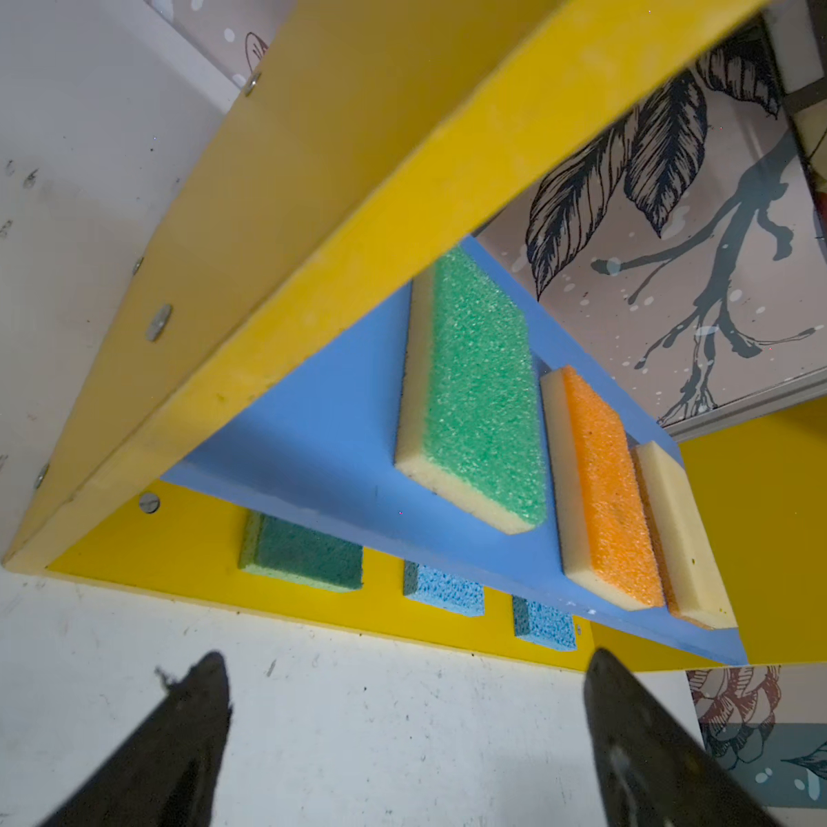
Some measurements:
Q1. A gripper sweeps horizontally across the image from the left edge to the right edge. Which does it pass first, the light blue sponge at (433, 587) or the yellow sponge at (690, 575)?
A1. the light blue sponge

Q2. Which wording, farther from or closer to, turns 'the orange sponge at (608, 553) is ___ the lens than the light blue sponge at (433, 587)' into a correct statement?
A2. closer to

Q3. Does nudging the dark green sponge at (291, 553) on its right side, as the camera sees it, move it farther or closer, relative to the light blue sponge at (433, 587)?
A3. farther

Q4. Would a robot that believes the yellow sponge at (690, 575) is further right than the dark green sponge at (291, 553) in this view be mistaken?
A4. no

